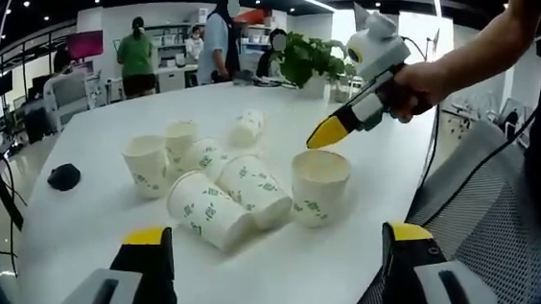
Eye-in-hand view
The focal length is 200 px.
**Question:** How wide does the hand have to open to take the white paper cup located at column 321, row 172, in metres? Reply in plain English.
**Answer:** In reality, the white paper cup located at column 321, row 172 is 0.057 m wide.

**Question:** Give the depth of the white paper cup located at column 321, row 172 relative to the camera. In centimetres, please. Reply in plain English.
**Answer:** Seen from the camera, the white paper cup located at column 321, row 172 lies at a depth of 23.6 cm.

